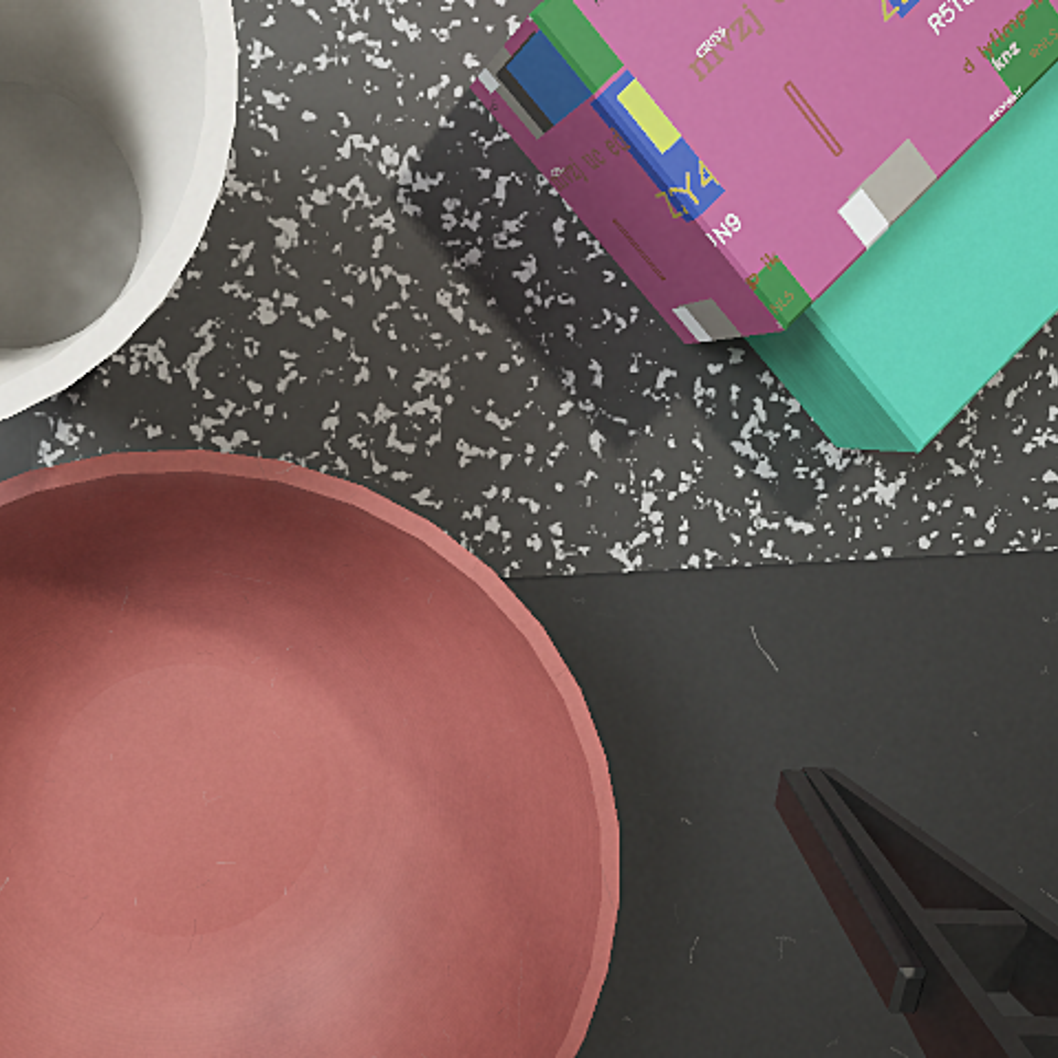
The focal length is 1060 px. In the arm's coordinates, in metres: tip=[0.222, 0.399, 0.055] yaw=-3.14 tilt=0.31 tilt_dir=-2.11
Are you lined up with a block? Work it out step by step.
Block: at (951, 278)
Spot straight below the gripper: (294, 606)
Offset right in the picture ≈ 0.114 m
Offset up in the picture ≈ 0.062 m
Picture right, in the arm's axes = (cos(yaw), sin(yaw)) = (cos(-3.14), sin(-3.14)) = (-1.000, -0.002)
Picture up, in the arm's axes = (-sin(yaw), cos(yaw)) = (0.002, -1.000)
Move = offset right * picture right + offset up * picture up = 0.114 * (-1.000, -0.002) + 0.062 * (0.002, -1.000) = (-0.114, -0.062) m
Goal = tip + move = (0.222, 0.399) + (-0.114, -0.062) = (0.108, 0.337) m
Length of the move = sqrt((-0.114)^2 + (-0.062)^2) = 0.130 m
Lined up (within 0.02 m)? 0.130 >= 0.02, so no
